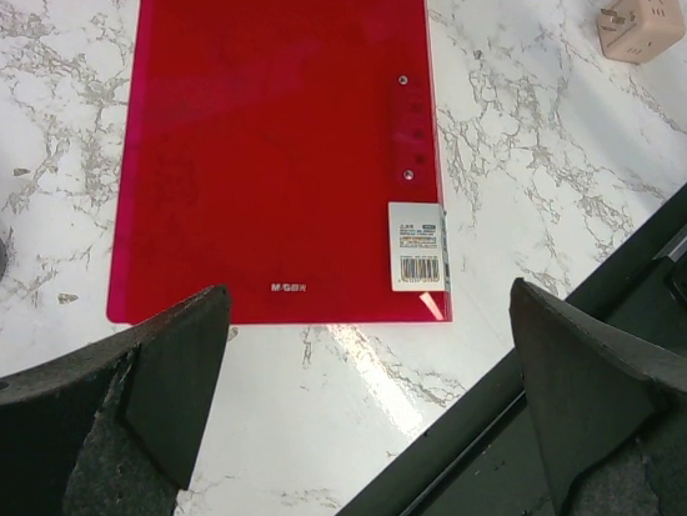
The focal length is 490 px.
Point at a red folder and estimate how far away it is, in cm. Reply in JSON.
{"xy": [281, 123], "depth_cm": 38.1}
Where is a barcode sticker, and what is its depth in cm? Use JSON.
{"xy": [420, 269], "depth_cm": 37.6}
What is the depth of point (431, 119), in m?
0.421
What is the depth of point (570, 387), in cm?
10.2
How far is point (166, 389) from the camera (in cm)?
10.5
